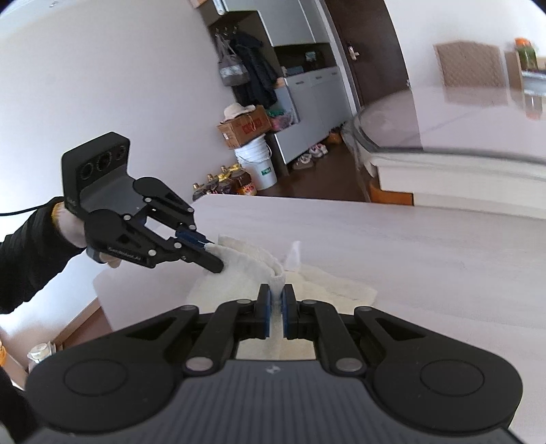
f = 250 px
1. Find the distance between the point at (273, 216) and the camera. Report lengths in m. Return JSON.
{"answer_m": 0.43}
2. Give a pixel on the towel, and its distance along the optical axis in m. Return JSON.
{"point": [320, 287], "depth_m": 0.25}
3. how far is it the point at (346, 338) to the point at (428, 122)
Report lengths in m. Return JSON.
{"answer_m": 0.38}
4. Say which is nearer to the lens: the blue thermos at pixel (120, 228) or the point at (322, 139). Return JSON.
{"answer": null}
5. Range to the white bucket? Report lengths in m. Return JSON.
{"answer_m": 2.20}
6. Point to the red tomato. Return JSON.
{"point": null}
